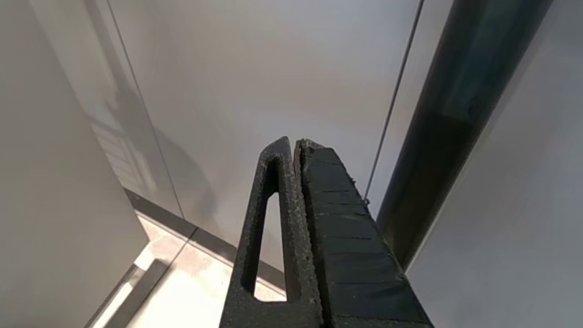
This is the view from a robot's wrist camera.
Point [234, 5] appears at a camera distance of 39.8 centimetres.
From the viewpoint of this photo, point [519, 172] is 29.1 centimetres away.
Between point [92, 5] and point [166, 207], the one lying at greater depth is point [166, 207].
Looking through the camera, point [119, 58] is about 55.0 centimetres away.
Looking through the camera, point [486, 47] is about 32.4 centimetres away.
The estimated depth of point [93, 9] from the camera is 49.8 centimetres.
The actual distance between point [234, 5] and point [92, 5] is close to 19.3 centimetres.
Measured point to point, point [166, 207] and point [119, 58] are 38.7 centimetres apart.
